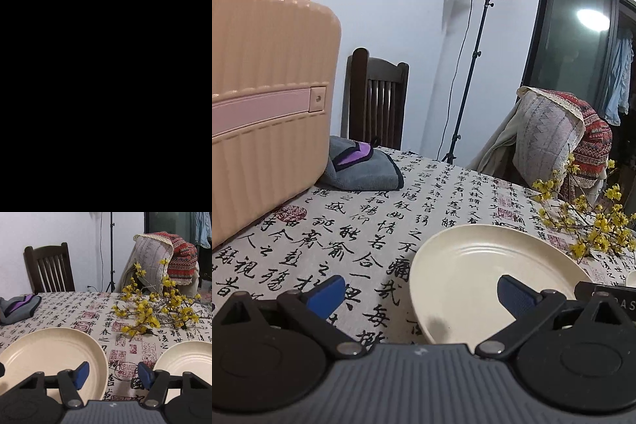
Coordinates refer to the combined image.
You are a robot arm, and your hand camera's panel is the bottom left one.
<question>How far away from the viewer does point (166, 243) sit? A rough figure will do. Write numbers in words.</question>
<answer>sixty-six centimetres</answer>
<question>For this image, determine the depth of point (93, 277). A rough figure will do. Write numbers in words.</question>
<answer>one hundred sixty-four centimetres</answer>
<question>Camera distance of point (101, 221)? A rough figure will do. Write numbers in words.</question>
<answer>one hundred twenty-eight centimetres</answer>
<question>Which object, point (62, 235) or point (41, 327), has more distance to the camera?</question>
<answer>point (62, 235)</answer>
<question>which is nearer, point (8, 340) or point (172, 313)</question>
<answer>point (8, 340)</answer>
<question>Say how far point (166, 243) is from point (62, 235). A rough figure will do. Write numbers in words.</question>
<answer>seventy-five centimetres</answer>
